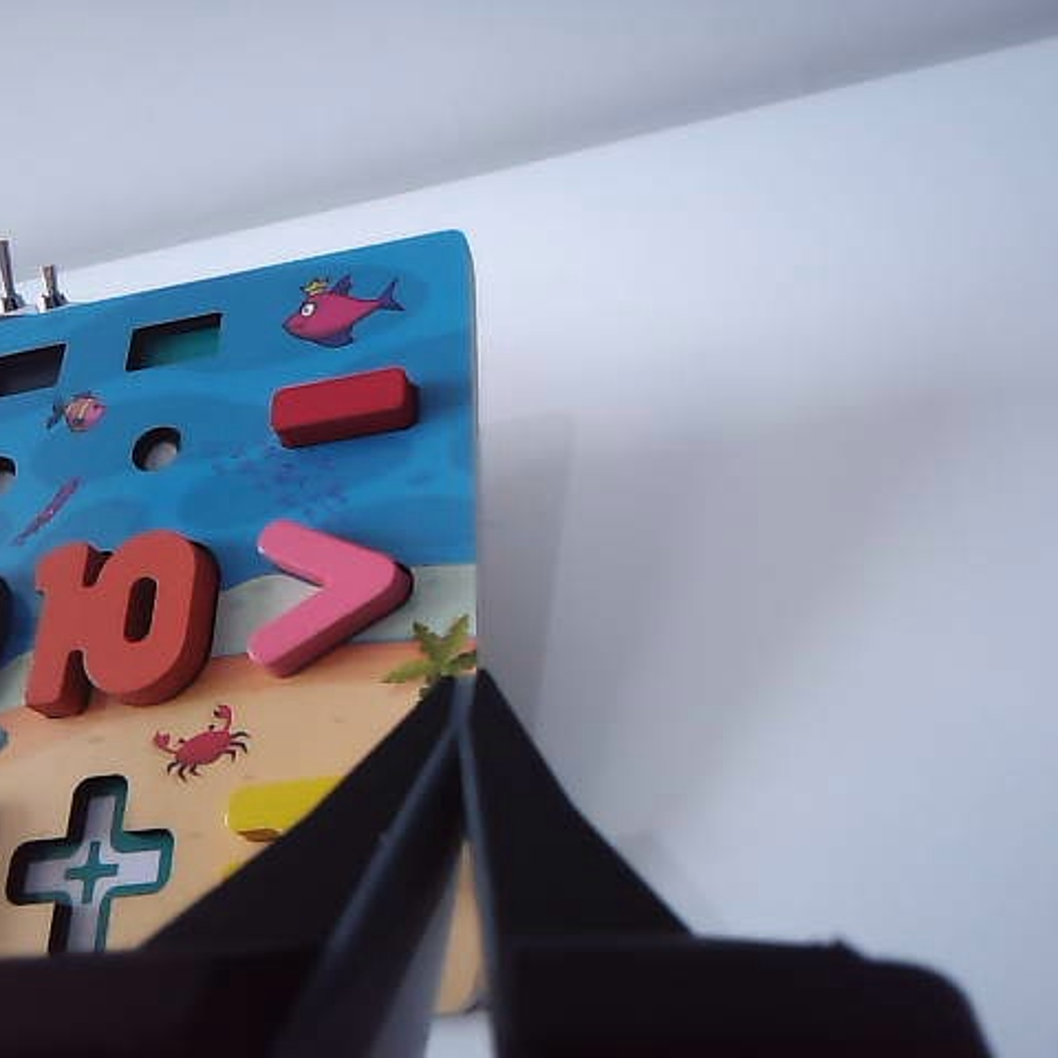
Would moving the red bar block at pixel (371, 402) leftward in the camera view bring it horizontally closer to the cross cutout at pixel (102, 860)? yes
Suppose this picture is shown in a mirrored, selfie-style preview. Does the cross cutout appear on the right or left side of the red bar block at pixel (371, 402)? right
